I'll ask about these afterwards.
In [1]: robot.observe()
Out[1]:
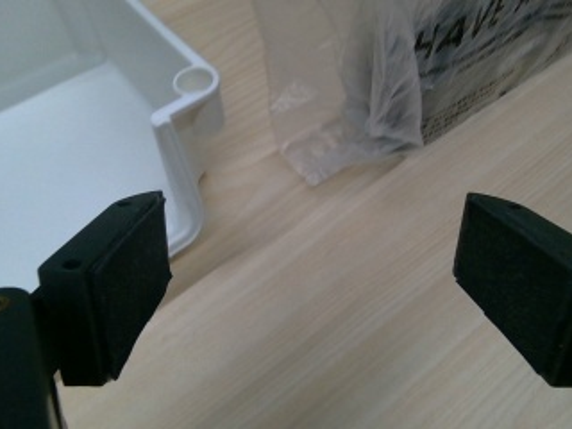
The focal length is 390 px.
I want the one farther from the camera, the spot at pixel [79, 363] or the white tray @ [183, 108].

The white tray @ [183, 108].

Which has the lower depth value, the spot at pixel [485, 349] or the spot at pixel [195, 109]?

The spot at pixel [195, 109].

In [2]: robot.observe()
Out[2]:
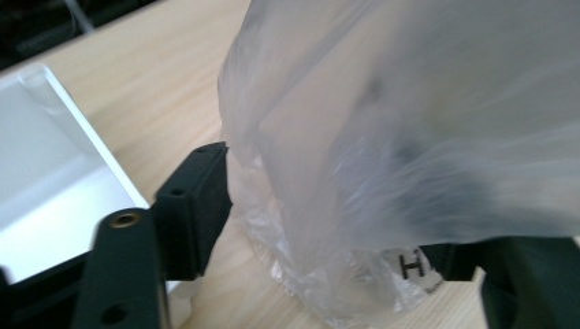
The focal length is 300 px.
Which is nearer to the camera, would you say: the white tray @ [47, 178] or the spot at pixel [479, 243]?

The spot at pixel [479, 243].

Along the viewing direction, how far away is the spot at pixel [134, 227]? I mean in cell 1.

0.083 metres.

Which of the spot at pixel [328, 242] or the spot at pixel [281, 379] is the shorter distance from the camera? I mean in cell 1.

The spot at pixel [281, 379].

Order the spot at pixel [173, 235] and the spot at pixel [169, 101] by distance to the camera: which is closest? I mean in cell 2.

The spot at pixel [173, 235].

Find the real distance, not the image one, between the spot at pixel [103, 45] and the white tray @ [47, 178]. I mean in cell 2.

0.183 metres.

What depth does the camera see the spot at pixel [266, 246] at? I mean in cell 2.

0.205 metres.

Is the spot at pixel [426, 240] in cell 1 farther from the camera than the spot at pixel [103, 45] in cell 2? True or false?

False.

